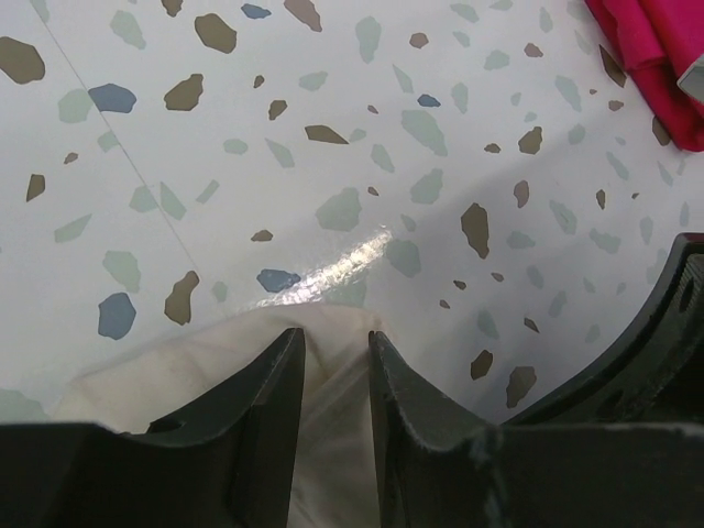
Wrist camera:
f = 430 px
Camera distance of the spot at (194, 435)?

Around 0.064m.

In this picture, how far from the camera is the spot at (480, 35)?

The depth is 0.214m.

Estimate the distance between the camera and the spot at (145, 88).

0.162m from the camera.

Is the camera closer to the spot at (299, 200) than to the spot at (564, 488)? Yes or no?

No.

